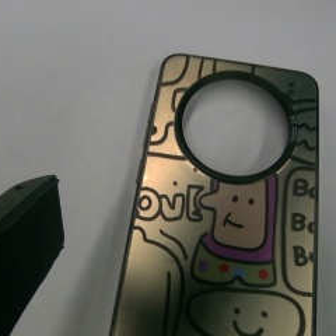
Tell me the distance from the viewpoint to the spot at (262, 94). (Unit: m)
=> 0.155 m.
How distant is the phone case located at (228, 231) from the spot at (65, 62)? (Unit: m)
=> 0.119 m.
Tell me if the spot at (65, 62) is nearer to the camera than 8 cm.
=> Nope.
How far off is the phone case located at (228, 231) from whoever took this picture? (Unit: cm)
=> 12.6 cm.
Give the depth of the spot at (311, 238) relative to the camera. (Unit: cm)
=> 12.5 cm.
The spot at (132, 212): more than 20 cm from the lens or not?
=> Nope.
